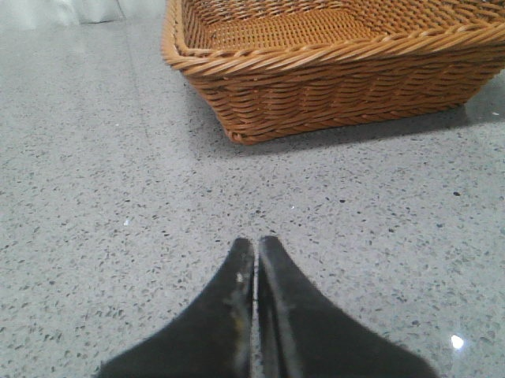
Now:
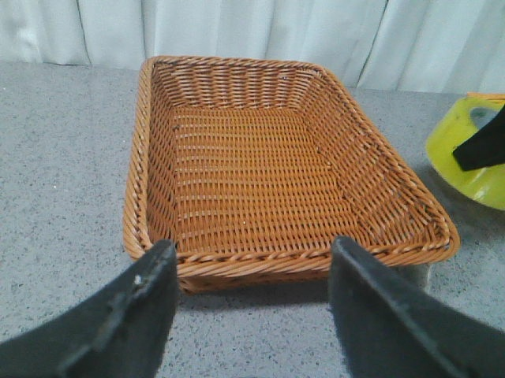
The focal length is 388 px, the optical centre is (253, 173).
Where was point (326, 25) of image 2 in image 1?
out of view
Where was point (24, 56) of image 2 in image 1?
[61, 20]
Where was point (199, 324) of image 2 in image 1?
[263, 164]
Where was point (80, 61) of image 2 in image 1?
[113, 16]
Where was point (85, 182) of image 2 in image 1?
[127, 86]
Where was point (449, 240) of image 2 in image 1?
out of view
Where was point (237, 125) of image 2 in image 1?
[276, 26]
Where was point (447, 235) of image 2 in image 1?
out of view
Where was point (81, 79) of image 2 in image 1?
[116, 28]
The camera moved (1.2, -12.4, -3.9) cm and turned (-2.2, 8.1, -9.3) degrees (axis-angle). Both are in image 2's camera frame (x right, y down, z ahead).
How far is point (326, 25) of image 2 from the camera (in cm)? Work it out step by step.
Same point in image 1: out of view, so can't triangulate
Depth by eye ≈ 57.3 cm
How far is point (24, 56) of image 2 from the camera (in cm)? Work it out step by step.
Same point in image 1: (61, 20)
Lens distortion: small
Corrected for the turn = (61, 20) rotated by (2.2, -8.1, 9.3) degrees = (15, -48)
Disparity in y = -48 - 56 = -104 px
Pixels from centre = -48 - 173 = -221 px
Depth = (focal length × move down - pixels from centre × move ahead) / disparity = (388 × (-12.4) - (-221) × (-3.9)) / (-104) = (-4811.2 - 861.9) / (-104) = -5673.1 / (-104) = 54.5 cm
